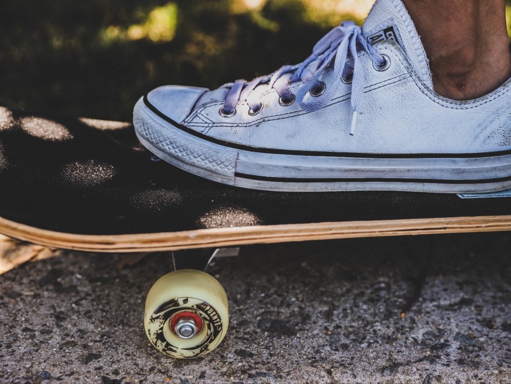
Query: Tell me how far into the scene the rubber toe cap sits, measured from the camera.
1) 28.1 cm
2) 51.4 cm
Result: 2) 51.4 cm
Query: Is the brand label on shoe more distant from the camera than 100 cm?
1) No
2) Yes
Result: 1) No
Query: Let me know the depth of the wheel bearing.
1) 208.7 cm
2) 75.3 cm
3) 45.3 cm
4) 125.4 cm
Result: 3) 45.3 cm
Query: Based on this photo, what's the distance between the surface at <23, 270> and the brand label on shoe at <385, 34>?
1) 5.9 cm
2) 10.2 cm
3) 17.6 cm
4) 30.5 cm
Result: 4) 30.5 cm
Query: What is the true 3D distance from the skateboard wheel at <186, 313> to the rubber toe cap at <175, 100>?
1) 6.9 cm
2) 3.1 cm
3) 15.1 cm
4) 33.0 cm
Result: 3) 15.1 cm
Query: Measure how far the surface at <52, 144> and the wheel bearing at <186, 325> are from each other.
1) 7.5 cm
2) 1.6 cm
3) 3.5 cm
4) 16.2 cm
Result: 4) 16.2 cm
